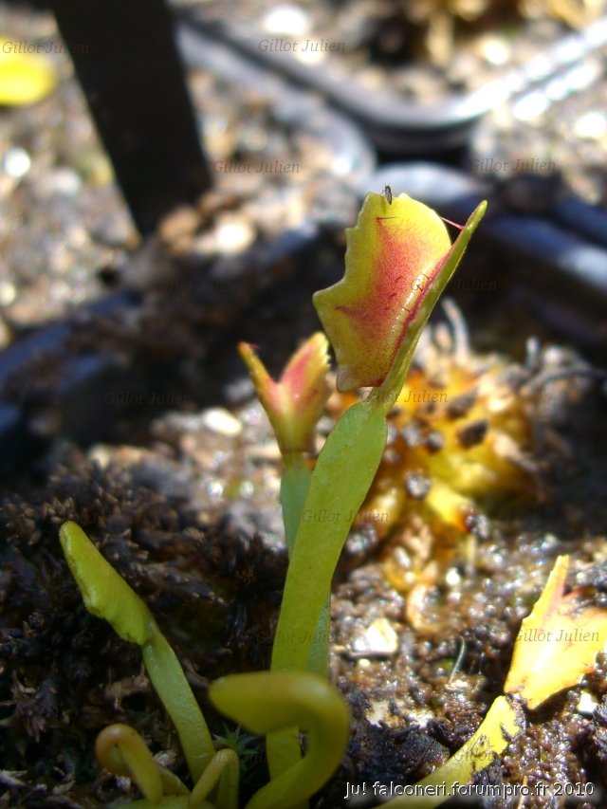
[request] Does the yellow-green seedling leaf at pixel <140, 633> lie farther from the camera than the spot at <458, 480>? Write 1 for yes and 0 for no.
[reply] 0
[request] Checking: how far is the green leaf at pixel <327, 527> from my camera right now?
[reply] 67 millimeters from the camera.
[request] Camera distance of the spot at <102, 533>?
[reply] 79 millimeters.
[request] Tell me how far into the scene the spot at <563, 616> sits, measured from the camera.
[reply] The camera is 79 millimeters from the spot at <563, 616>.
[request] Distance of the spot at <443, 652> from the lens?
[reply] 82 millimeters, roughly.
[request] Kindly provide the distance between the yellow-green seedling leaf at pixel <140, 633> and the green leaf at pixel <327, 527>.
[reply] 15 millimeters or so.
